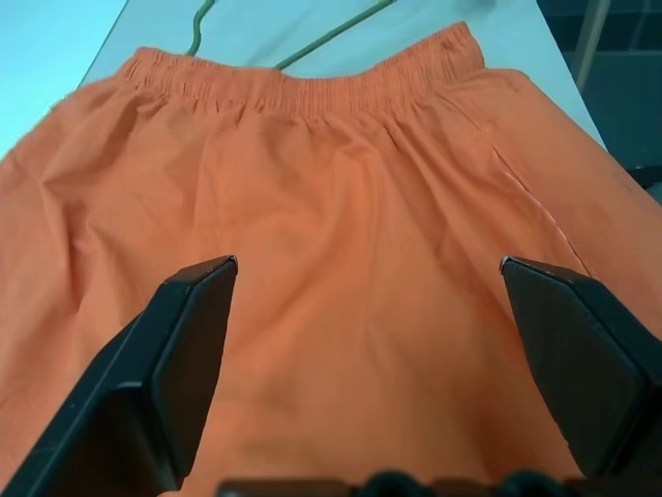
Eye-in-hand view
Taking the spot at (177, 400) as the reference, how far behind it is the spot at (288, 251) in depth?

128 mm

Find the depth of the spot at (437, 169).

191 mm

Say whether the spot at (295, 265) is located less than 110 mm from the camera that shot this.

no

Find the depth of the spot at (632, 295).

136 mm

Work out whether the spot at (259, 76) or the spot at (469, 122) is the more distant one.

the spot at (259, 76)

